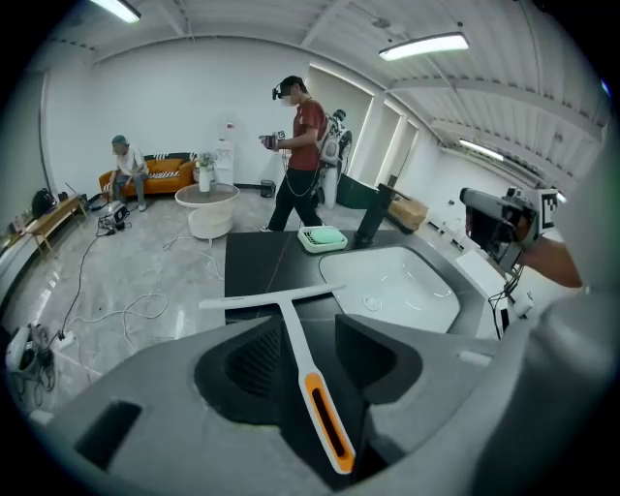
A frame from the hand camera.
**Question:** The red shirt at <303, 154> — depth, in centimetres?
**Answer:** 105 cm.

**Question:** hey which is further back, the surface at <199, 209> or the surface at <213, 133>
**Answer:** The surface at <213, 133>.

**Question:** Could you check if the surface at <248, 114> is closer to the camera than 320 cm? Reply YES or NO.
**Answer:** YES.

